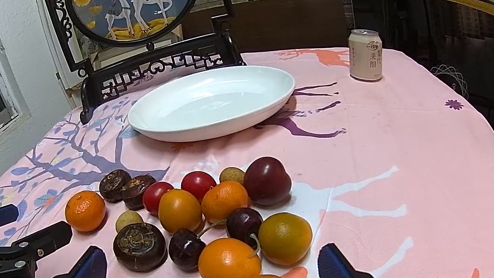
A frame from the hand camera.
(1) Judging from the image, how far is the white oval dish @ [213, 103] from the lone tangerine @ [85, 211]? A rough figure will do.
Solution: ~26 centimeters.
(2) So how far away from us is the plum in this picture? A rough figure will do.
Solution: ~20 centimeters.
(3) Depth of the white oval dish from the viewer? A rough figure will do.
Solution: ~40 centimeters.
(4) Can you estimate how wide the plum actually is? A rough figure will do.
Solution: ~4 centimeters.
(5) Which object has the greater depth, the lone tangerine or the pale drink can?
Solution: The pale drink can.
